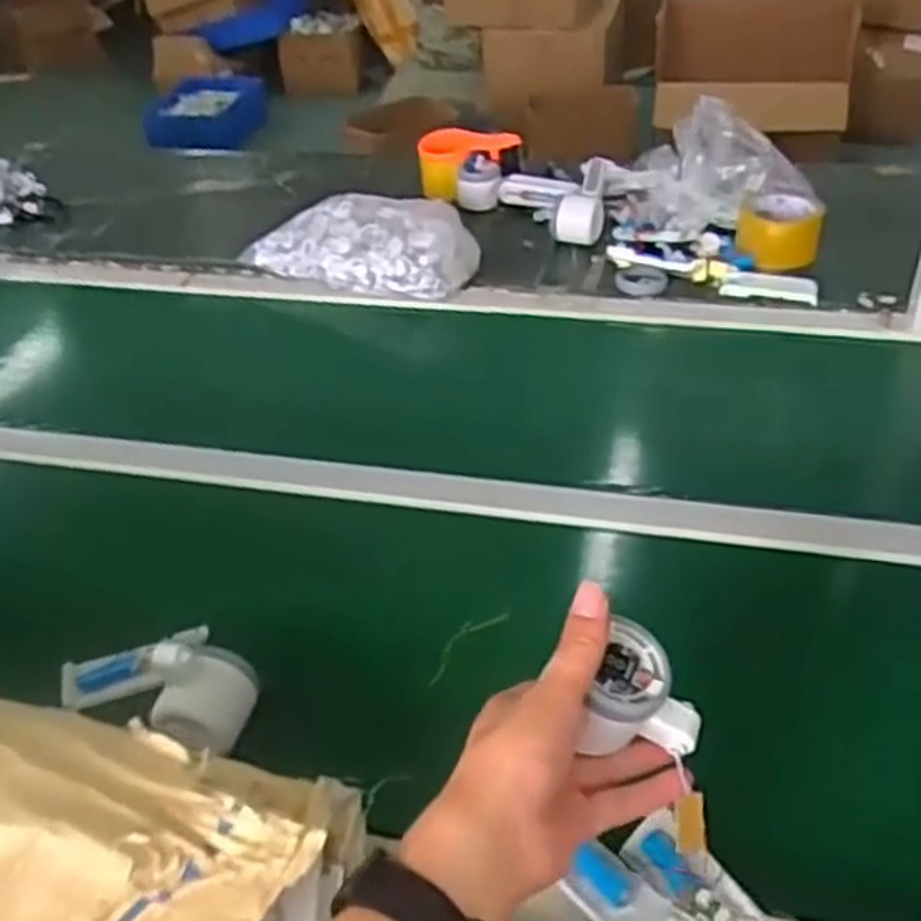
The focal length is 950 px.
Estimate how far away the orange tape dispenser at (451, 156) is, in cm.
135.7
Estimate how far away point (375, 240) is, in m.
1.147
